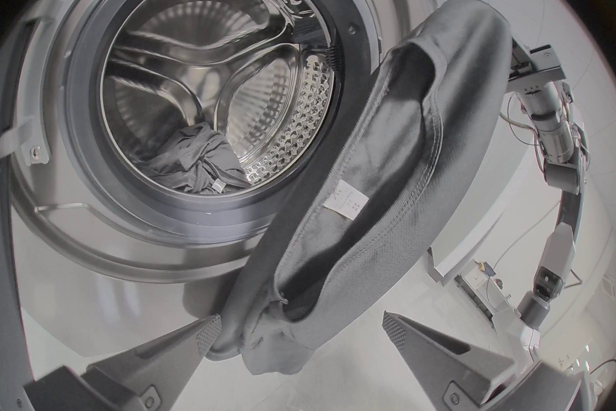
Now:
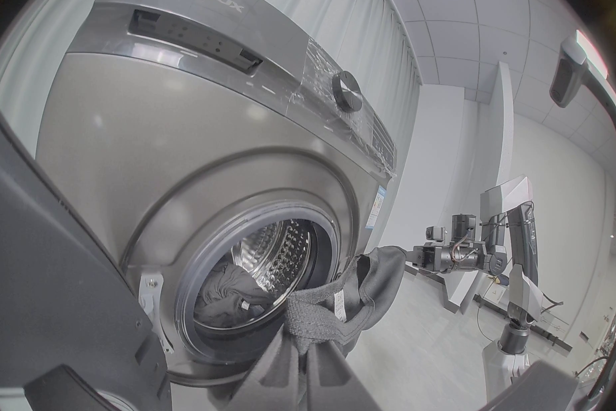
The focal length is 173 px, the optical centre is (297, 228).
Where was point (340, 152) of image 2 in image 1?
out of view
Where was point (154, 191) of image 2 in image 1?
out of view
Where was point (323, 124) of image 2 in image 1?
out of view
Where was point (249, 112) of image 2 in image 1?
out of view
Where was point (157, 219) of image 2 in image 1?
out of view
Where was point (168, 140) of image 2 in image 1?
out of view
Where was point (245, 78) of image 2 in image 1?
out of view
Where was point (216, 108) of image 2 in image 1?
out of view
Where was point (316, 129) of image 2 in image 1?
out of view
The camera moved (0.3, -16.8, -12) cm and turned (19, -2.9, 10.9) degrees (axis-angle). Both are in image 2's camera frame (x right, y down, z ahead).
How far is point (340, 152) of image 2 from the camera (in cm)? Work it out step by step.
In image 1: out of view, so can't triangulate
Depth ~ 24.6 cm
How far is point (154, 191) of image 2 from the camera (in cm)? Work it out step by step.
In image 1: out of view, so can't triangulate
Depth ~ 11.4 cm
